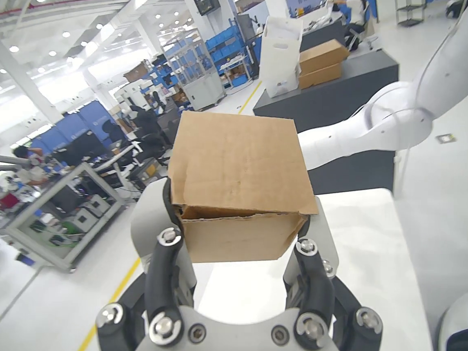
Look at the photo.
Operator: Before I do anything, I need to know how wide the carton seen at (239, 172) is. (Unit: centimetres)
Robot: Approximately 7.8 cm.
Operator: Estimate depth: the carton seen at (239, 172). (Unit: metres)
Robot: Depth: 0.111 m.
